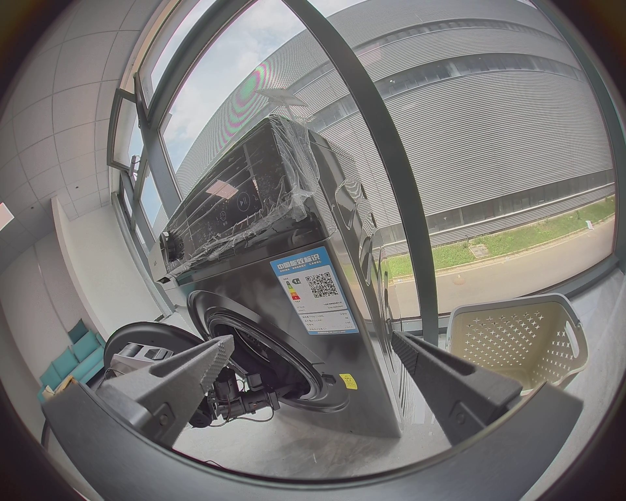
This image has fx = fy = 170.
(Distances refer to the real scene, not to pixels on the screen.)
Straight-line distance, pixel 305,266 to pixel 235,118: 0.990 meters.
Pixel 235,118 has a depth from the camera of 0.716 meters.
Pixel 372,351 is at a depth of 0.190 meters.
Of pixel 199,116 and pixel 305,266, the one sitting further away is pixel 199,116.
